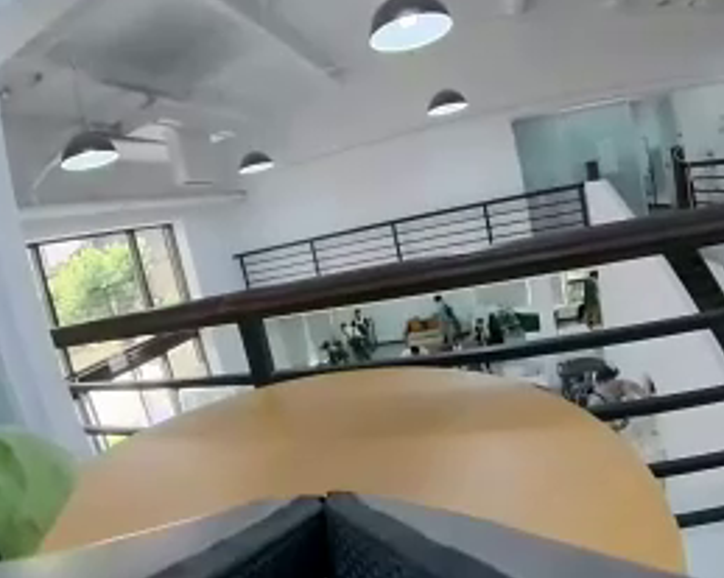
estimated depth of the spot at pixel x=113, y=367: 5.21 m.
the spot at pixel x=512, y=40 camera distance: 5.60 m.
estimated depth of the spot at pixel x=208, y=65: 4.58 m.
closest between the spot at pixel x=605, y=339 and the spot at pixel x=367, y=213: The spot at pixel x=605, y=339.
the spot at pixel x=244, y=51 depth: 4.56 m.
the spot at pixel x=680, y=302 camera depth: 3.22 m.
